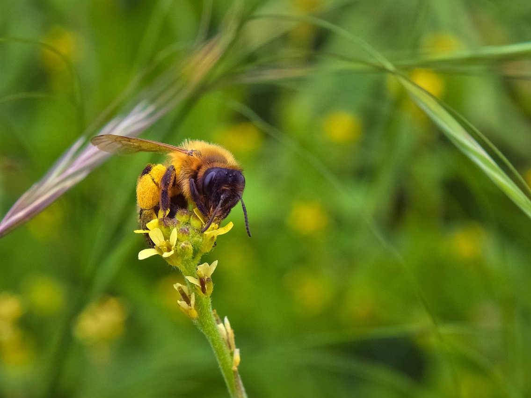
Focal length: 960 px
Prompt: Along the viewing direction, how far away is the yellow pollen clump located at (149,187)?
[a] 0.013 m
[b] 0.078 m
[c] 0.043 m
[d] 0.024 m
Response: [b]

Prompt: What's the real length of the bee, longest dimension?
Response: 0.013 m

